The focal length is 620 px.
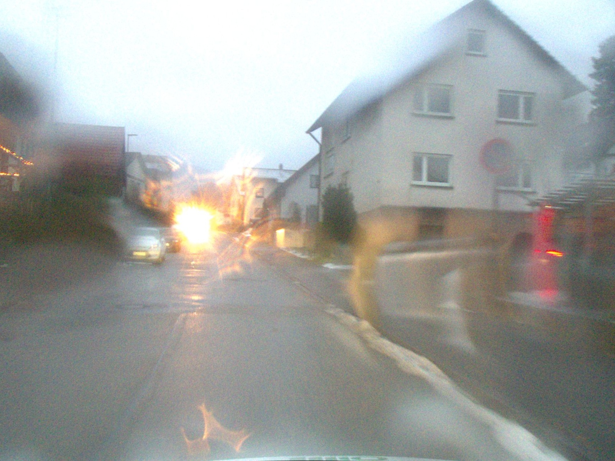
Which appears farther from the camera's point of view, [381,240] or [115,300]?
[381,240]

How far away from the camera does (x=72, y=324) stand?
33.4 ft

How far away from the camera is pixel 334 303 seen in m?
14.0

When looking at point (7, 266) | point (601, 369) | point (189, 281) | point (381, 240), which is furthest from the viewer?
point (381, 240)

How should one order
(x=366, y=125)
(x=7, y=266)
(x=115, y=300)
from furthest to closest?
(x=366, y=125), (x=7, y=266), (x=115, y=300)

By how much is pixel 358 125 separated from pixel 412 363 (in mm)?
24325

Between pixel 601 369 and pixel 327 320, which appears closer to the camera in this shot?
pixel 601 369

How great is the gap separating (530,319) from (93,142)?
3891cm

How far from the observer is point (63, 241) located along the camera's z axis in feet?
71.6

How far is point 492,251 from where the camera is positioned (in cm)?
2740

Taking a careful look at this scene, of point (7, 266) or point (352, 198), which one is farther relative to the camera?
point (352, 198)

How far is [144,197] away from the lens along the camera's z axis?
75.2 meters

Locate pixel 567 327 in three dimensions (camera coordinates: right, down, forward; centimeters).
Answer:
(366, 131, 875)

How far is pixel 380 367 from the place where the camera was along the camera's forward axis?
24.1 feet

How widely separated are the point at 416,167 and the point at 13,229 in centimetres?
1956

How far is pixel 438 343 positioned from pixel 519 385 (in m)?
2.30

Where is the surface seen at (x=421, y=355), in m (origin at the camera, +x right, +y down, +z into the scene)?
(1.42, 1.48, 7.75)

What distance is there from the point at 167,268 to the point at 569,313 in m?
19.3

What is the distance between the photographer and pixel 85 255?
2763 centimetres

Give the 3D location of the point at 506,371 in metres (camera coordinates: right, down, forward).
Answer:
(2.15, 1.45, 6.69)

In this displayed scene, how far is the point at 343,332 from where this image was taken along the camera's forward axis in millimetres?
9921

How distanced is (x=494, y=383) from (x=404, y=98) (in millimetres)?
22003

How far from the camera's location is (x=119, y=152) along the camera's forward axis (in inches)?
1692
